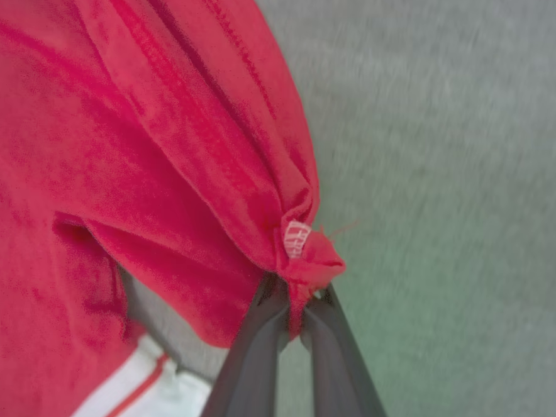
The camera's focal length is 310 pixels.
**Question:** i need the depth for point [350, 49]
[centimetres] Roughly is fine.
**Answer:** I'd estimate 12 cm.

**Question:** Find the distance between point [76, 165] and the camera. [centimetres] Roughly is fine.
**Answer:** Estimated at 13 cm.

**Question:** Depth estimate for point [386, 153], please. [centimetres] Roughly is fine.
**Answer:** About 12 cm.

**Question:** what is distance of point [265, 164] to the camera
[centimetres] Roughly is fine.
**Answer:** Roughly 12 cm from the viewpoint.

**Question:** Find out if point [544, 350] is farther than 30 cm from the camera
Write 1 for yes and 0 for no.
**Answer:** 0

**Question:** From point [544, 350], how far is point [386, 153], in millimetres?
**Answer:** Around 116 mm, point to point.

